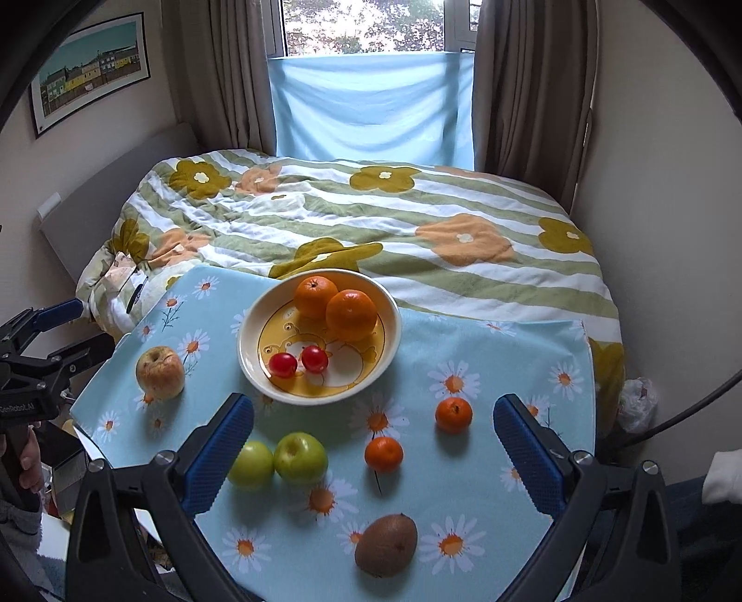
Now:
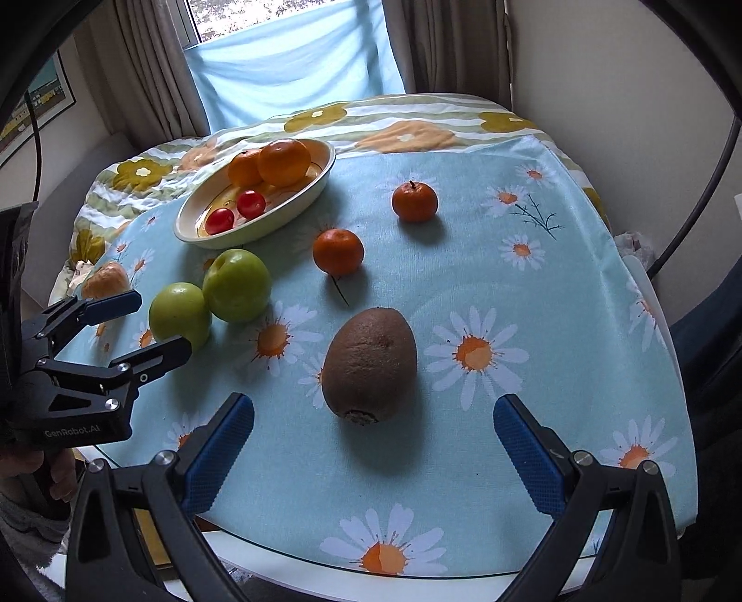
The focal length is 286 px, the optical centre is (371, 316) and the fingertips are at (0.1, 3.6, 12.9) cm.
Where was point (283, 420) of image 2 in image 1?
[321, 555]
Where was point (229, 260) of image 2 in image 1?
[297, 445]
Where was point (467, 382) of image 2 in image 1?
[440, 560]
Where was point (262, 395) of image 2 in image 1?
[309, 535]
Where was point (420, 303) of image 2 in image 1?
[430, 504]
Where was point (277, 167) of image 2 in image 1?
[344, 326]
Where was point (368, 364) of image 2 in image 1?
[387, 558]
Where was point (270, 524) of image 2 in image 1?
out of view
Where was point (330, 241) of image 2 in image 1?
[381, 453]
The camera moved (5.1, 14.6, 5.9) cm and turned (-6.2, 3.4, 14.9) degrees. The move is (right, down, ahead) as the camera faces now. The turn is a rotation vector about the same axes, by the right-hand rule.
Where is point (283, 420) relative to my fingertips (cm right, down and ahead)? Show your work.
Same point in image 1: (321, 555)
Lens distortion: too large to triangulate
Depth ≈ 15.9 cm
Right of the camera ≈ -5.4 cm
Down from the camera ≈ 6.3 cm
From the fingertips = (right, down, depth) − fingertips = (-5.4, 6.3, 15.9) − (0.1, 3.6, 12.9) = (-5.5, 2.7, 3.0) cm
Between the fingers? no
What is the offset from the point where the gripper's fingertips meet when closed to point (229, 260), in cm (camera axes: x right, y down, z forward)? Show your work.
Same point in image 1: (297, 445)
Lens distortion: too large to triangulate
Depth ≈ 17.3 cm
Right of the camera ≈ -9.6 cm
Down from the camera ≈ -3.8 cm
From the fingertips = (right, down, depth) − fingertips = (-9.6, -3.8, 17.3) − (0.1, 3.6, 12.9) = (-9.7, -7.4, 4.4) cm
Between the fingers? no
